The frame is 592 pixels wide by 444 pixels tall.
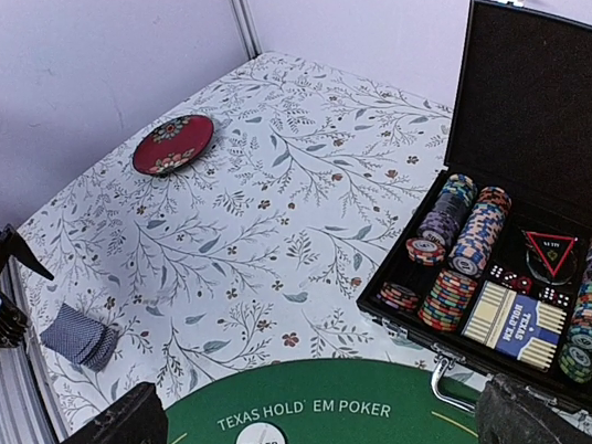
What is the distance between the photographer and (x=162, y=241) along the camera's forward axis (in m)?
0.51

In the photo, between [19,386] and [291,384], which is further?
[19,386]

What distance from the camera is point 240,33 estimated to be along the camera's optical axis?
82.6 centimetres

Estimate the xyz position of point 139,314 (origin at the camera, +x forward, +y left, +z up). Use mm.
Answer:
(433, 195, -115)

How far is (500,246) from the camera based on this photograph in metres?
0.36

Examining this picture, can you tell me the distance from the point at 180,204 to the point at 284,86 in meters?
0.32

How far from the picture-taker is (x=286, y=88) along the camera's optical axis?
0.69 m

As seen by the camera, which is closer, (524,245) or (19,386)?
(524,245)

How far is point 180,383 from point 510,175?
1.418 ft

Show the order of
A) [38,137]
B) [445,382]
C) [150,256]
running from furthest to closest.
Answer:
[38,137] > [150,256] > [445,382]

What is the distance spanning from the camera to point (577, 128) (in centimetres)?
30.6

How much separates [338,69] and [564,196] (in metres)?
0.50

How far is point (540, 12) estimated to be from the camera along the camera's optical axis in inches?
11.05

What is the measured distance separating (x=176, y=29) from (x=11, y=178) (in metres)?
0.47

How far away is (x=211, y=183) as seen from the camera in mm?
559

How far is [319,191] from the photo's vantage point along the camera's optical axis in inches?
19.61

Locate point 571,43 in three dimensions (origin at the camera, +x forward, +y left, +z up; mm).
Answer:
(273, -271, 176)

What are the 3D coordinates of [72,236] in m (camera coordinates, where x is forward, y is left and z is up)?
(0.561, 0.378, -0.027)

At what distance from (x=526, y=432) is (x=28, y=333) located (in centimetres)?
60.6

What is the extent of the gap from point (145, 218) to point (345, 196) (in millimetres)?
301

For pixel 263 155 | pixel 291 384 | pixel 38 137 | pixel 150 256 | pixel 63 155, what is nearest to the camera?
pixel 291 384

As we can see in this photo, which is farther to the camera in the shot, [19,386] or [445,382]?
[19,386]

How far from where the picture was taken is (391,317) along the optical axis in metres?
0.33
